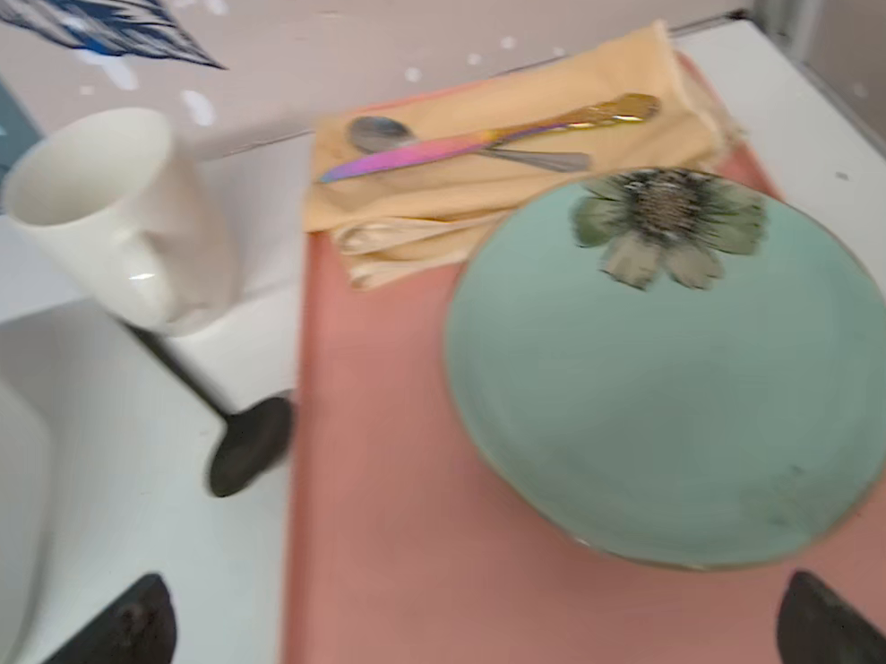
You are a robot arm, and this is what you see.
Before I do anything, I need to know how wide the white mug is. ~7.7 centimetres
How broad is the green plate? ~19.3 centimetres
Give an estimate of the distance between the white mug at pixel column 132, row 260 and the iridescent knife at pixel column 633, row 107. ~30.5 centimetres
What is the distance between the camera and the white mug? ~26.2 centimetres
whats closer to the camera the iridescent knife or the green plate the green plate
